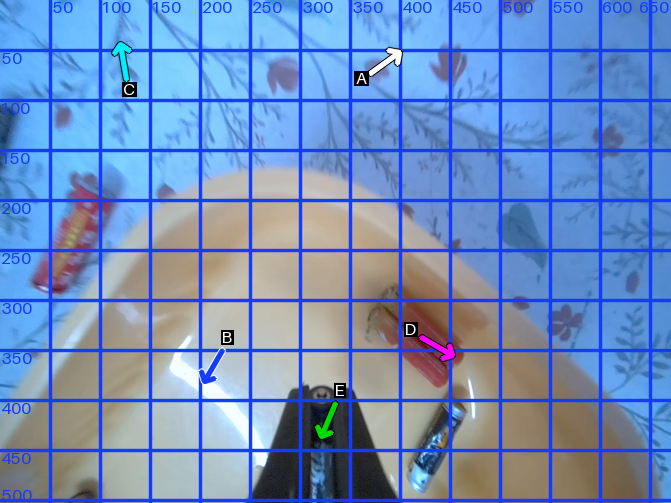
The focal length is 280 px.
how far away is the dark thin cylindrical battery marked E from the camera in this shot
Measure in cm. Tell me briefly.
The dark thin cylindrical battery marked E sits about 8 centimetres away.
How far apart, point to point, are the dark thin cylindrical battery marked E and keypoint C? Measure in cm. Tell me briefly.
Somewhere around 17 centimetres.
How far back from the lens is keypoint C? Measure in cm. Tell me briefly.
Its depth is about 12 centimetres.
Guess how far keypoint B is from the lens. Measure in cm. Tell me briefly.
It's 13 centimetres away.
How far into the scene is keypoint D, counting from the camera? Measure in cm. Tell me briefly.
That's 13 centimetres.
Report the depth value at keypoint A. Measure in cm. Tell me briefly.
13 centimetres.
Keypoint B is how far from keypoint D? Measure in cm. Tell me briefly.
About 12 centimetres apart.
